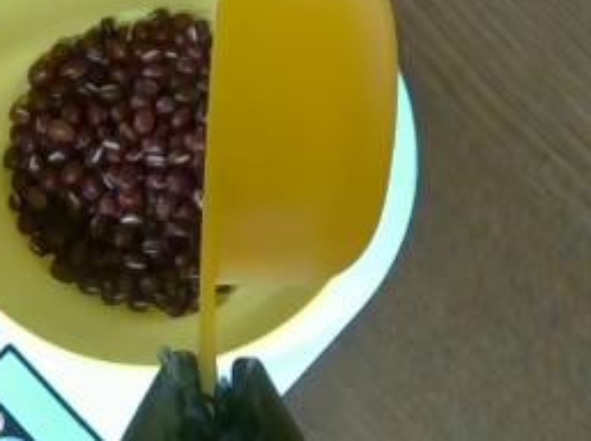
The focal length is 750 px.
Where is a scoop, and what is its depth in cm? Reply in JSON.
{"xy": [304, 67], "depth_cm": 11.2}
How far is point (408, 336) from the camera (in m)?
0.264
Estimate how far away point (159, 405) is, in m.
0.077
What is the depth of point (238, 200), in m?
0.109
